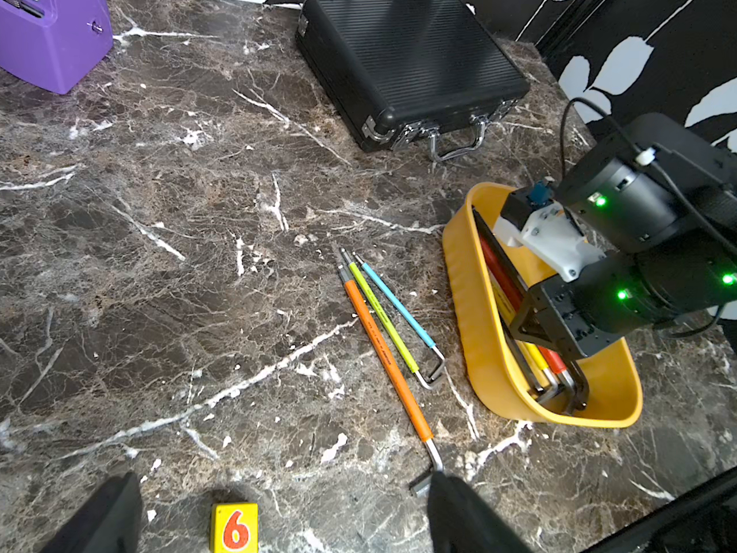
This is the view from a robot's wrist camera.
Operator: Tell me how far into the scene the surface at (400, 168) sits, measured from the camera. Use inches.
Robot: about 20.4 in
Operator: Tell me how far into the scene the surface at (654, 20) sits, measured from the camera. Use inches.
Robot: about 30.3 in
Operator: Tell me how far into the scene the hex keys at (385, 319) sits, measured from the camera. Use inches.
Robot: about 15.8 in
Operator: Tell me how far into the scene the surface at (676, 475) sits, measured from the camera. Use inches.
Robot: about 19.7 in
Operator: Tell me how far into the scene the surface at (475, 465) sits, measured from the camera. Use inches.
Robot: about 15.3 in
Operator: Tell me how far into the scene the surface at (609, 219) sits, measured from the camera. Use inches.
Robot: about 11.4 in
